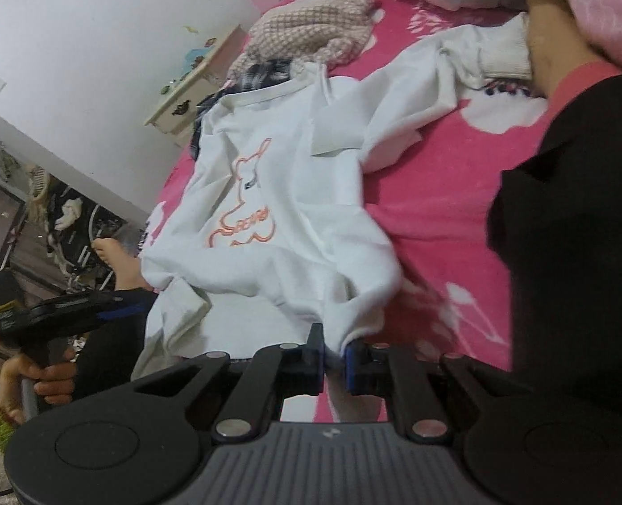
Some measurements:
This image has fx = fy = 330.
> please estimate depth for the dark plaid cloth located at x=259, y=77
Tell me briefly.
Maybe 543mm.
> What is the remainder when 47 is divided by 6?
The remainder is 5.
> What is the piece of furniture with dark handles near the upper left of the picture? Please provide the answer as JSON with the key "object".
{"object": "cream-coloured drawer unit"}
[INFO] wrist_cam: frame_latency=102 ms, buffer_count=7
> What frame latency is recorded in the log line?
The recorded frame latency is 102 ms.
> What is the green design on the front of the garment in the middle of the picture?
The design is orange, not green; it resembles a rabbit.
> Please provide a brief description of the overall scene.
A white garment with an orange printed design is spread out on a bed with a pink and white floral cover, with other fabrics lying beyond it. A dark gripper occupies the bottom of the view and appears to be holding part of the garment. A person's hand near another dark device is visible at the left, and bare feet can be seen at the edges of the scene.
> Depth estimate for the beige waffle-knit garment located at x=313, y=26, please. Tell me briefly.
I'd estimate 493mm.
